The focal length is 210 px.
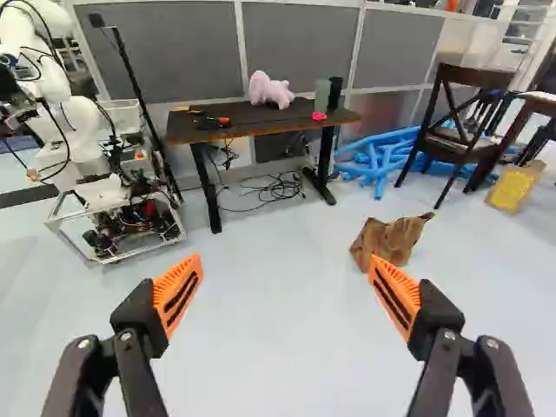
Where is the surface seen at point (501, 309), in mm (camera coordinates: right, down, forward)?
(1079, 466, 1004)

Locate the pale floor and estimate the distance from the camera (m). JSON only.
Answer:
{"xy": [286, 348], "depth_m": 0.869}

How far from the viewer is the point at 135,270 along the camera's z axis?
114.4cm

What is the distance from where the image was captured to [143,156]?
107.5cm

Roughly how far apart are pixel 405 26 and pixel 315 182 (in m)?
1.35

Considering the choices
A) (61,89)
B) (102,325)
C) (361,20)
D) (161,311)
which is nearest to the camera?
(161,311)

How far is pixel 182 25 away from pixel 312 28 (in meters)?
0.82

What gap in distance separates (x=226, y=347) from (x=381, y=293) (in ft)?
3.03

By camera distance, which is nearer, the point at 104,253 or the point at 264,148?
the point at 104,253

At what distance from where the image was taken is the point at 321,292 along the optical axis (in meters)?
1.07

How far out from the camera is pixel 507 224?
1470 millimetres

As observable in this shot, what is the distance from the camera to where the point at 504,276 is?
1149mm

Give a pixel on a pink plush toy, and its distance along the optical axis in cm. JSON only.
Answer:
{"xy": [271, 90], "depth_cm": 128.8}

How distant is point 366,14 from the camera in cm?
141.1

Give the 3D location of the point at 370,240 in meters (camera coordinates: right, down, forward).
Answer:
(0.423, 0.118, 1.041)

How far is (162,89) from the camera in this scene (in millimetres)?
1308

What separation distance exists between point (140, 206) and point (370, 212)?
149.2 centimetres

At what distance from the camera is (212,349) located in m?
0.86

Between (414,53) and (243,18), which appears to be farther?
(414,53)
